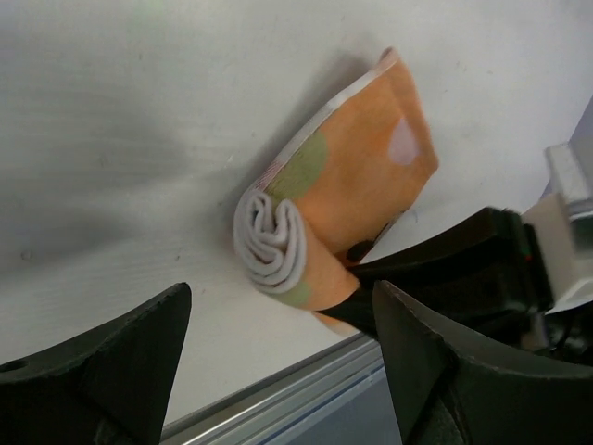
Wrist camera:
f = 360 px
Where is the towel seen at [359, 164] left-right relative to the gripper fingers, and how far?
1.7 in right.
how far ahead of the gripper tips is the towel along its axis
3.6 in.
